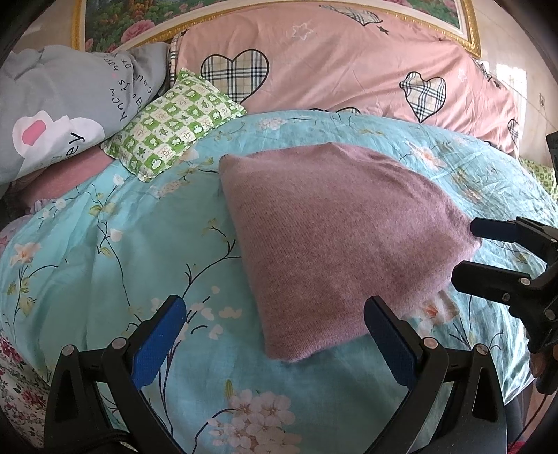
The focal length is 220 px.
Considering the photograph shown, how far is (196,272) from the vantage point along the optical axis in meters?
0.194

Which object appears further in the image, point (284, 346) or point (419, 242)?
point (419, 242)

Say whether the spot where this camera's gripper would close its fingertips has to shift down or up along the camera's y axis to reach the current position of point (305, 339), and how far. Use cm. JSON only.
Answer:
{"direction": "down", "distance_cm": 2.7}

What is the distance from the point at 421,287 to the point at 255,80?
0.630 meters

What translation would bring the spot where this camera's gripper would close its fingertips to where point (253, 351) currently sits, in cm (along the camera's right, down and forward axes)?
(-1.5, 4.9, 0.9)

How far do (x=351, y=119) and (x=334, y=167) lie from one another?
37.2 cm

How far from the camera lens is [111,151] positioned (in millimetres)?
408

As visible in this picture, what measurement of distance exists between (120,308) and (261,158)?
0.267 m

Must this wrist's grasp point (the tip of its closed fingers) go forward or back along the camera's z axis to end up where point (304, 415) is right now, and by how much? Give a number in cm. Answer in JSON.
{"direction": "back", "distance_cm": 2.3}

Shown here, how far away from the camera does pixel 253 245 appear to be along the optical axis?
16.0 cm

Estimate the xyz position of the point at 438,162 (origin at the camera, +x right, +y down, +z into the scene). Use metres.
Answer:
(0.399, -0.177, 0.388)

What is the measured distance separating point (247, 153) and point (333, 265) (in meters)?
0.363

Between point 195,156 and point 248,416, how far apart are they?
47.5 centimetres

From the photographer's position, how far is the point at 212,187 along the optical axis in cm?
32.7

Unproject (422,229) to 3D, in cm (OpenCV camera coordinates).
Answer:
(12.8, -0.4, 15.4)

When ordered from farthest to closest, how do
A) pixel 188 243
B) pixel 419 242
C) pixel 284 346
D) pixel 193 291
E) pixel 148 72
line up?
pixel 148 72 → pixel 188 243 → pixel 193 291 → pixel 419 242 → pixel 284 346

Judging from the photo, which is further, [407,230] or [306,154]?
[306,154]

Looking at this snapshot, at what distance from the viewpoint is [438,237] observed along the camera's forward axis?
0.501 ft

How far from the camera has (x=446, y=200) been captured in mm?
174

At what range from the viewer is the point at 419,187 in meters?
0.182

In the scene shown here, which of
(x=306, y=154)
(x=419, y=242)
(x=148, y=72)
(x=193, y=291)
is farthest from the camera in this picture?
(x=148, y=72)

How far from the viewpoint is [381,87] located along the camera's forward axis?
0.468m

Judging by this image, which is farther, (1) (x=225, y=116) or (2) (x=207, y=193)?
(1) (x=225, y=116)

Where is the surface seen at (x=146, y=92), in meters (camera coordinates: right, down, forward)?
(-0.337, -0.375, 0.397)

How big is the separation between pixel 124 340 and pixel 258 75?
654 millimetres

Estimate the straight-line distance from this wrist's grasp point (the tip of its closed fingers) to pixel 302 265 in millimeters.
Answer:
25

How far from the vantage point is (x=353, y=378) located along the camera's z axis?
0.116m
